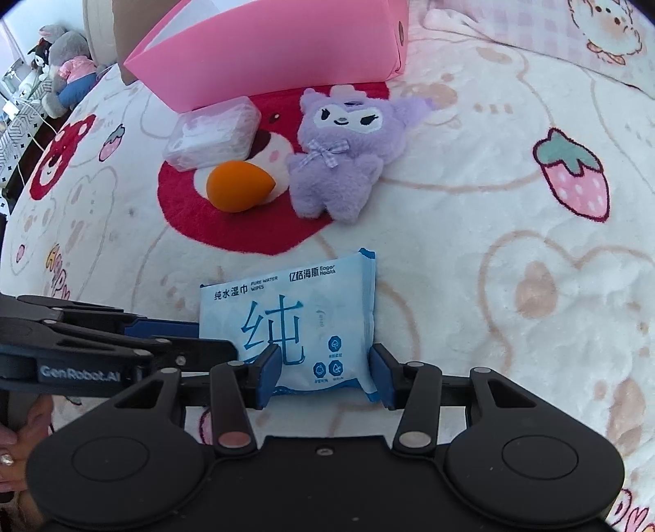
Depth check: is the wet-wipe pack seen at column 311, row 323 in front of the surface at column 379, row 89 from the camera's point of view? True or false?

True.

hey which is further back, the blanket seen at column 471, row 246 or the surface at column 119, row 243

The surface at column 119, row 243.

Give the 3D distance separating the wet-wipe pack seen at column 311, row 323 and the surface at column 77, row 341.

108 mm.

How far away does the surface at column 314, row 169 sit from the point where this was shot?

182 mm.

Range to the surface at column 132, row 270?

245 mm.

